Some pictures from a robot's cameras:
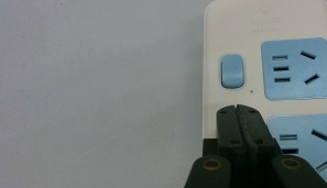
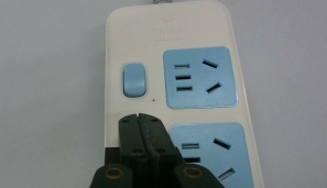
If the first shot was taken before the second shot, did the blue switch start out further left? No
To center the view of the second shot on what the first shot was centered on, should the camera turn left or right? Left
